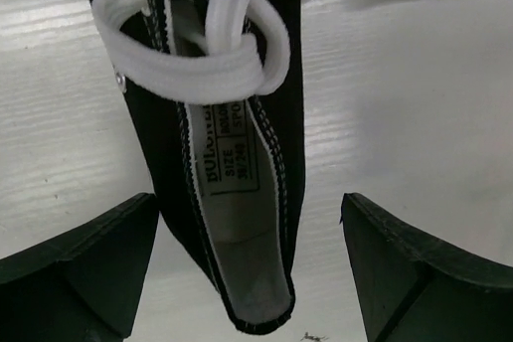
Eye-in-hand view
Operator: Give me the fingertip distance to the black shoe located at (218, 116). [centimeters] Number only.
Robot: 5.2
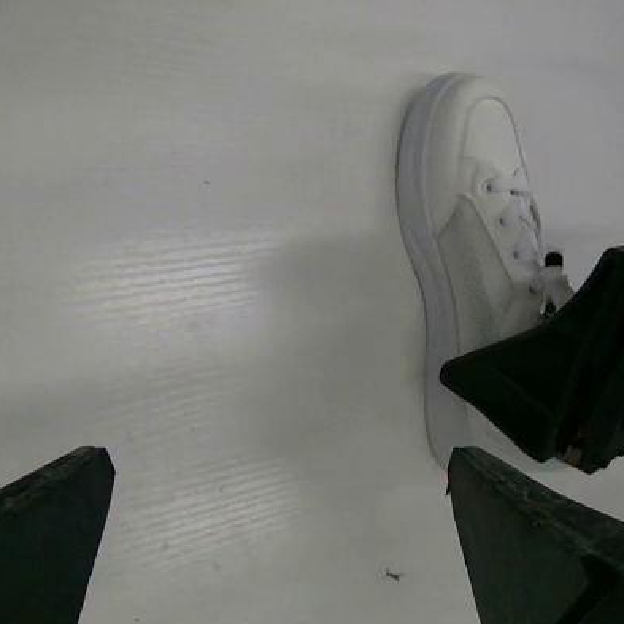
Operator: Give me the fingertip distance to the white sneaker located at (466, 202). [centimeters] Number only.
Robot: 26.0
